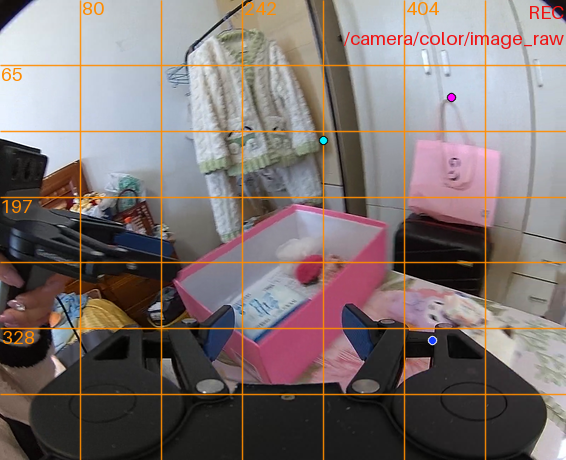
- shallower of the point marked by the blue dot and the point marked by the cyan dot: The point marked by the blue dot.
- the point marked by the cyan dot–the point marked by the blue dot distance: 1282 mm.
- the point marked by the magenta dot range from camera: 664 mm.
